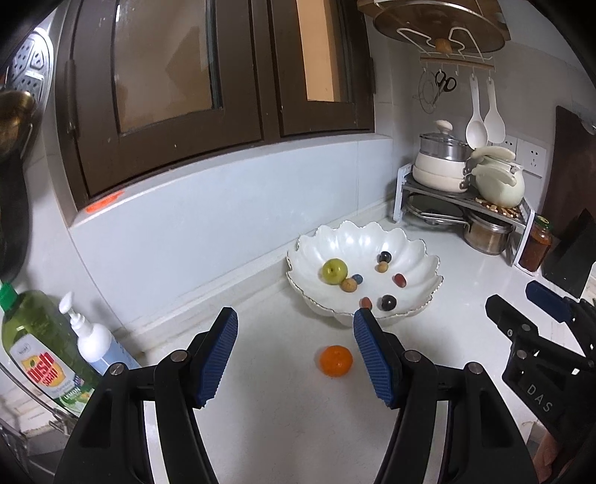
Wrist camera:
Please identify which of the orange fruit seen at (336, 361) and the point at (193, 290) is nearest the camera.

orange fruit seen at (336, 361)

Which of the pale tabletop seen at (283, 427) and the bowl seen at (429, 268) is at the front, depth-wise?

pale tabletop

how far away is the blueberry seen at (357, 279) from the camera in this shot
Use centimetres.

41.9

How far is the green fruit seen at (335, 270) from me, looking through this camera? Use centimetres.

40.6

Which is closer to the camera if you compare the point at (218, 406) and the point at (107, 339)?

point at (107, 339)

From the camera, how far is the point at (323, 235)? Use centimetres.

48.7

